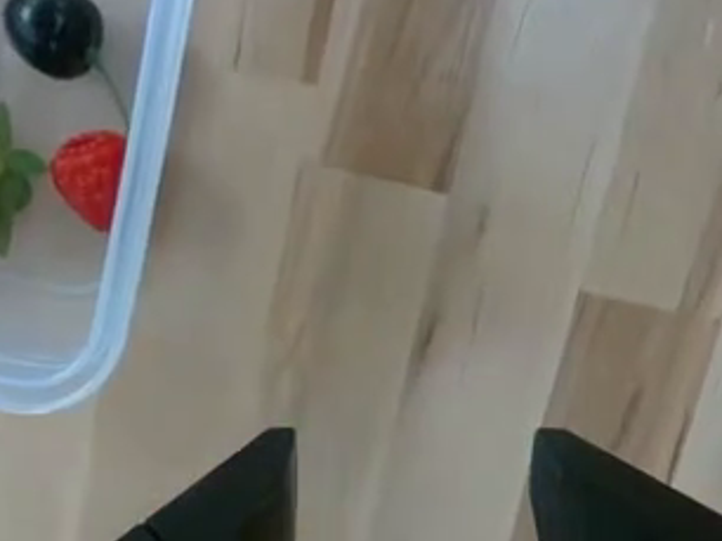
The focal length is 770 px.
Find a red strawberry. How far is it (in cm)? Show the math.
Location: (88, 159)
Edges: (78, 214), (92, 133)
Size in pixels = √((92 - 78)² + (214 - 133)²) = 82 px
Real size ≈ 2.3 cm
Distance = focal length × real size / size in pixels = 770 × 2.3 / 82 = 21.6 cm
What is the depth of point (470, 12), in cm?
21.6
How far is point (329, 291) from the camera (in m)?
0.228
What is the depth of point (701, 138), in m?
0.219
